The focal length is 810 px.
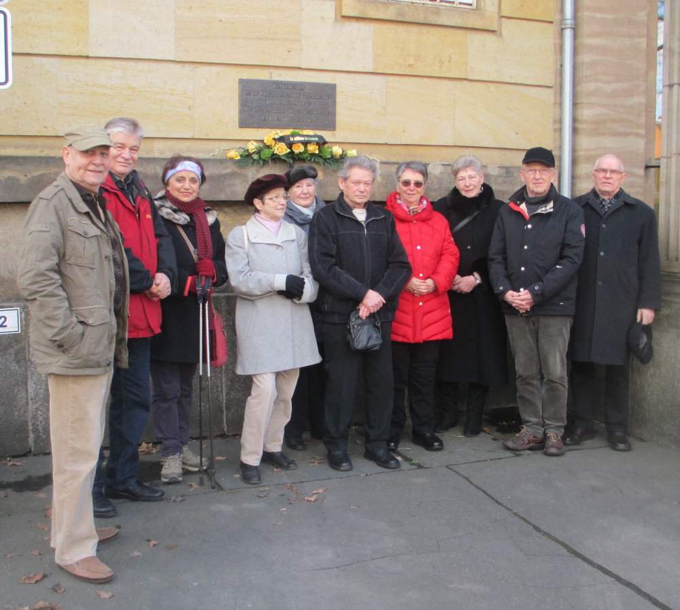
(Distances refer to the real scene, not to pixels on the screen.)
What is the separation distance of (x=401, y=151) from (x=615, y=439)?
2888mm

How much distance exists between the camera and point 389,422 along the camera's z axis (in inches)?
215

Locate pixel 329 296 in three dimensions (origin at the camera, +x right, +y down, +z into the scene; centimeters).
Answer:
(-7, -5, 526)

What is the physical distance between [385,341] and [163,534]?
6.30 feet

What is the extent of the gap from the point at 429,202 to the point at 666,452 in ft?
8.04

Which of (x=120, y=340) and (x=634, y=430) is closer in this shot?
(x=120, y=340)

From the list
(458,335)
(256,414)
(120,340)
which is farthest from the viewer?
(458,335)

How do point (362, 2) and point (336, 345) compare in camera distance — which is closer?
point (336, 345)

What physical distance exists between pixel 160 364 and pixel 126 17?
2.73m

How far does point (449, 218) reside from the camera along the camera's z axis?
241 inches

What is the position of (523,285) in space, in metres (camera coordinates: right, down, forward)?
(1.27, -0.14, 5.64)

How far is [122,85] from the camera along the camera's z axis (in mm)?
6059

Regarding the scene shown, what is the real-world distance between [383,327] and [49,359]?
7.69 feet

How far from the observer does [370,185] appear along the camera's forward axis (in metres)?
5.32

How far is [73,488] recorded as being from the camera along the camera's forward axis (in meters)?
3.69

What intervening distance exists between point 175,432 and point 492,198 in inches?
114

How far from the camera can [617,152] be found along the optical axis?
24.1 ft

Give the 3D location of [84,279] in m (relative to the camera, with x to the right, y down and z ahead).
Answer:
(-1.15, -0.12, 3.67)

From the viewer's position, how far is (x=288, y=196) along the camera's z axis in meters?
5.75

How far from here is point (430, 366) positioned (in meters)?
5.78

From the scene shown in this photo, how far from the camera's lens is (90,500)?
3764 mm

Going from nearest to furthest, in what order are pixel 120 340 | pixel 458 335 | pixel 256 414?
1. pixel 120 340
2. pixel 256 414
3. pixel 458 335

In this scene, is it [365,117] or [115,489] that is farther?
[365,117]
